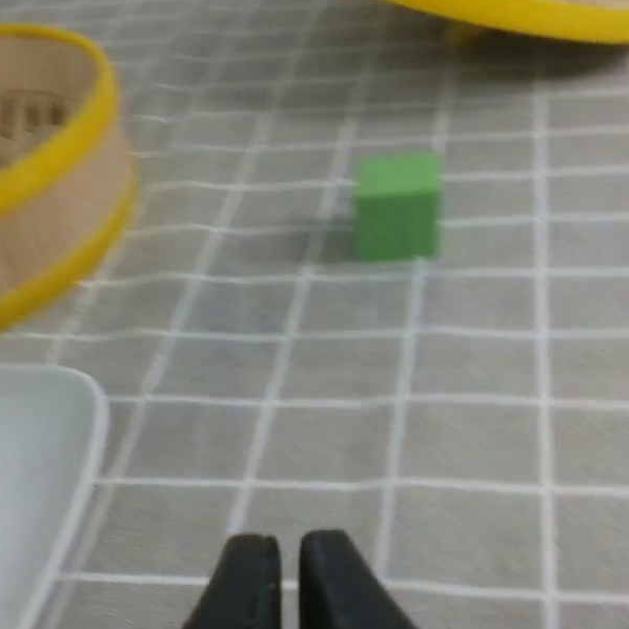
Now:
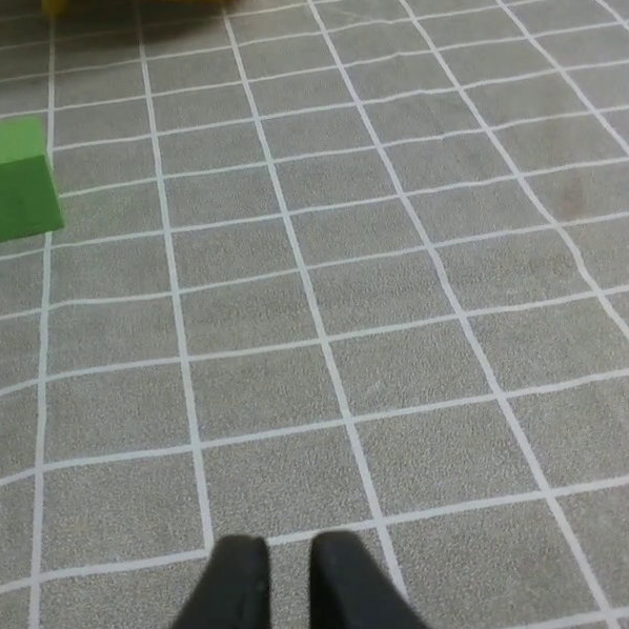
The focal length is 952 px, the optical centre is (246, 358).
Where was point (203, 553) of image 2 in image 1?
[541, 595]
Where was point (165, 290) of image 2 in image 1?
[533, 331]
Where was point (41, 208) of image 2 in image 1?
[420, 236]
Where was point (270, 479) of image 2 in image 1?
[622, 541]
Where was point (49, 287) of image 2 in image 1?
[417, 311]
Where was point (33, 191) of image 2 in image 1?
[416, 219]
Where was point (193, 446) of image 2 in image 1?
[544, 488]
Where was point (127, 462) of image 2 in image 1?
[475, 493]
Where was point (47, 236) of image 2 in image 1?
[419, 260]
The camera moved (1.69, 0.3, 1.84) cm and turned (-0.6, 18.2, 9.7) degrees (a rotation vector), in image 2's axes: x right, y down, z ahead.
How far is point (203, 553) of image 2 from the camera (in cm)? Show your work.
In image 1: (541, 595)
Lens distortion: small
Without the rotation = (541, 595) rotated by (0.6, -18.2, -9.7) degrees = (263, 547)
Disparity in x = 263 - 203 = 60 px
Pixels from centre = 263 - 246 = 17 px
Depth = (focal length * move right - pixels from centre * move ahead) / disparity = (952 * 1.69 - 17 * 1.84) / 60 = (1608.88 - 31.28) / 60 = 1577.6 / 60 = 26.3 cm
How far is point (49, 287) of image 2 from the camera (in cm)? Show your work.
In image 1: (417, 311)
Lens distortion: small
Without the rotation = (417, 311) rotated by (0.6, -18.2, -9.7) degrees = (102, 299)
Disparity in x = 102 - 49 = 53 px
Pixels from centre = 102 - 246 = -144 px
Depth = (focal length * move right - pixels from centre * move ahead) / disparity = (952 * 1.69 - (-144) * 1.84) / 53 = (1608.88 - (-264.96)) / 53 = 1873.84 / 53 = 35.4 cm
